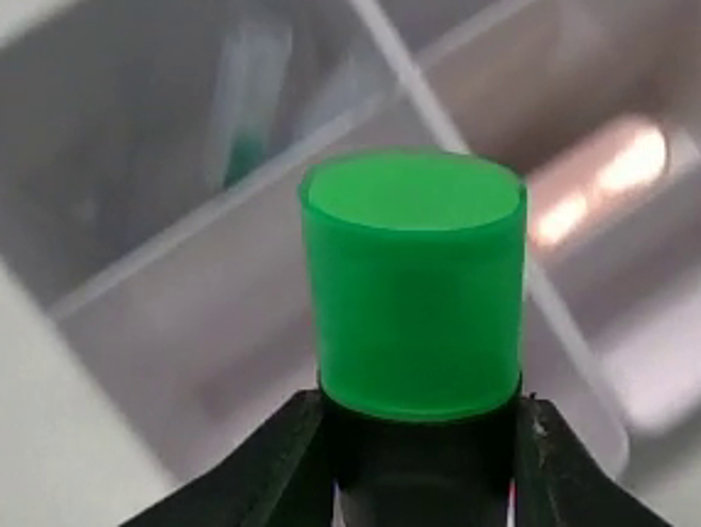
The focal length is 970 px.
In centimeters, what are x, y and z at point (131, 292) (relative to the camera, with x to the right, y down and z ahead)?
(-4.9, 0.7, 22.3)

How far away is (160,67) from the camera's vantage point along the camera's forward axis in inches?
9.25

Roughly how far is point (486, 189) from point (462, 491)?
4.9 cm

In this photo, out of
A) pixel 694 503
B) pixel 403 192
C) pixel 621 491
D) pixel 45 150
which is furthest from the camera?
pixel 694 503

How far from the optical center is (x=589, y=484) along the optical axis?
101 millimetres

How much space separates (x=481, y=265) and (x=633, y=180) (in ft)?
0.563

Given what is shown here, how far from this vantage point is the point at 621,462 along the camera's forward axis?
0.760 ft

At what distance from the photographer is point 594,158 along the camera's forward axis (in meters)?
0.281

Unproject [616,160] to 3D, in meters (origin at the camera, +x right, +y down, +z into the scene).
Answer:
(0.079, -0.030, 0.279)

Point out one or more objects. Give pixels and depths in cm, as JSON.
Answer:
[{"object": "green-capped marker", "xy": [413, 280], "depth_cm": 12.3}]

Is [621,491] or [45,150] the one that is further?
[45,150]

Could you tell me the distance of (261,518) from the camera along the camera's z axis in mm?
102

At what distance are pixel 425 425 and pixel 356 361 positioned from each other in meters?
0.014

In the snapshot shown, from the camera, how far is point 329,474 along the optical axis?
5.83 inches

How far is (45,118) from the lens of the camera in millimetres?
229

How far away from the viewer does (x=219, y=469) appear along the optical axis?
11.2cm

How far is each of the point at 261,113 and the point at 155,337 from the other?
0.235ft

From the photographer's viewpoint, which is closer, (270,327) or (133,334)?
(133,334)
